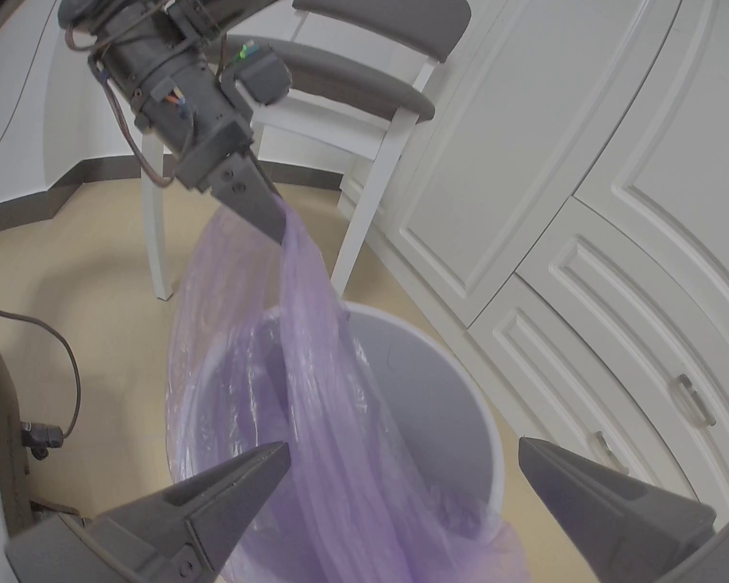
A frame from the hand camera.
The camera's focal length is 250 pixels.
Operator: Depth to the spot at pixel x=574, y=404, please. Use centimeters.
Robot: 33.6
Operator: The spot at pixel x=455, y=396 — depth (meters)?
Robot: 0.210
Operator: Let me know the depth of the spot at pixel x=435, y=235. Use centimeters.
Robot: 62.4
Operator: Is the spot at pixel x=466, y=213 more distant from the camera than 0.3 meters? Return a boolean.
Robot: True
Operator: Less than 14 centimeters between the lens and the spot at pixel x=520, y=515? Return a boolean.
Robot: False
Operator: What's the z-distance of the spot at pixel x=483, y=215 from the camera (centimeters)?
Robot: 50.1
